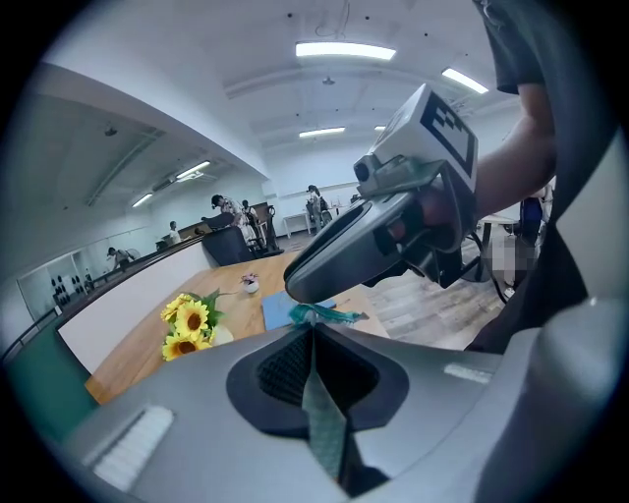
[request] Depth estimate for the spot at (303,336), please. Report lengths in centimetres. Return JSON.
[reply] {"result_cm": 7.3}
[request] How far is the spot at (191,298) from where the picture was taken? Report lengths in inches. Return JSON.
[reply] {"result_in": 11.2}
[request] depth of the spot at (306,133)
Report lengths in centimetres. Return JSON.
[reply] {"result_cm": 335.2}
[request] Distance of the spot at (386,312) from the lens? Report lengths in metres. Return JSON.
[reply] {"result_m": 1.268}
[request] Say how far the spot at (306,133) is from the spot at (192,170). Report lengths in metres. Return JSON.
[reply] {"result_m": 3.374}
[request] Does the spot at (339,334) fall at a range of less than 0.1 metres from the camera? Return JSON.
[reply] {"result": true}
